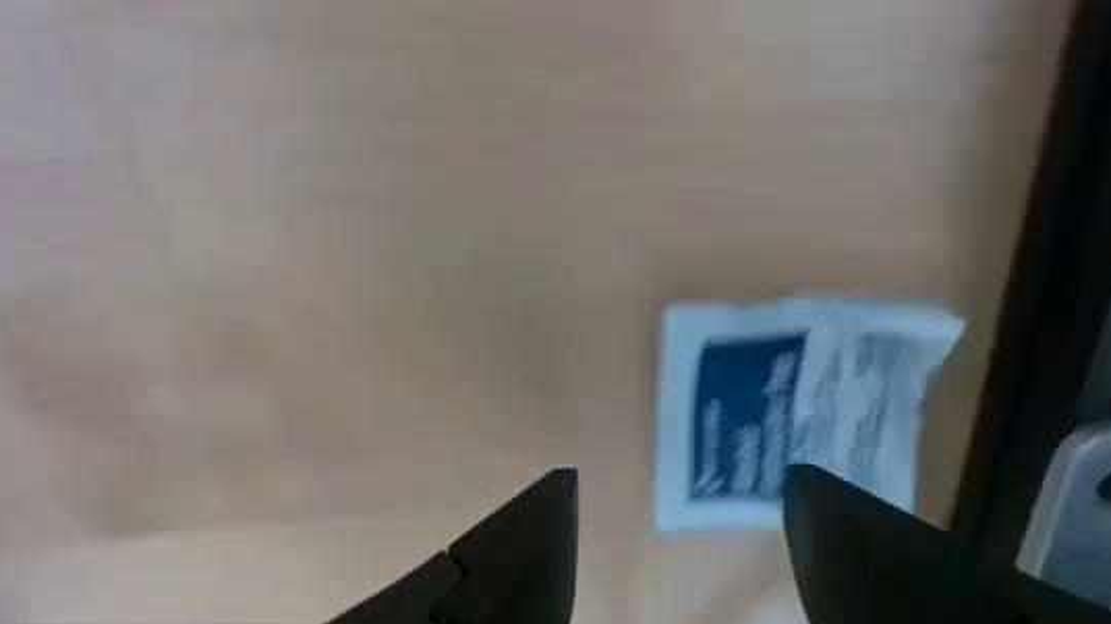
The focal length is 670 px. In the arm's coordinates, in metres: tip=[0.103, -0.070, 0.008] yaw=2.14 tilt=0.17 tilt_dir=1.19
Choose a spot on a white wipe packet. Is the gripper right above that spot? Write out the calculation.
White wipe packet: at (799, 374)
Spot straight below the gripper: (659, 425)
Gap right in the picture ~ 0.026 m
Gap up in the picture ~ 0.009 m
Picture right, in the arm's axes = (cos(yaw), sin(yaw)) = (cos(2.14), sin(2.14)) = (-0.539, 0.842)
Picture up, in the arm's axes = (-sin(yaw), cos(yaw)) = (-0.842, -0.539)
Move = gap right * picture right + gap up * picture up = 0.026 * (-0.539, 0.842) + 0.009 * (-0.842, -0.539) = (-0.022, 0.017) m
Goal = tip + move = (0.103, -0.070) + (-0.022, 0.017) = (0.081, -0.053) m
Length of the move = sqrt((-0.022)**2 + 0.017**2) = 0.028 m
Lined up (within 0.02 m)? 0.028 >= 0.02, so no
